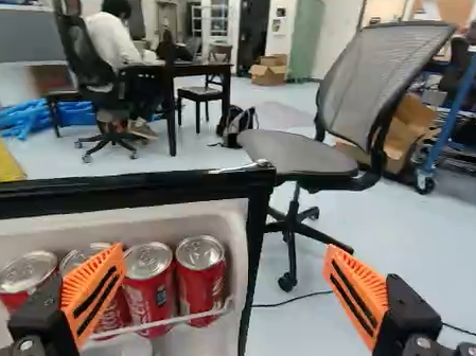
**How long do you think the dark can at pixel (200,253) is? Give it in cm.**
8.4

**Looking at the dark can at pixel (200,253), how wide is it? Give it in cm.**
5.1

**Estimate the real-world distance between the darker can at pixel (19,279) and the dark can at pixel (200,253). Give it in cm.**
17.4

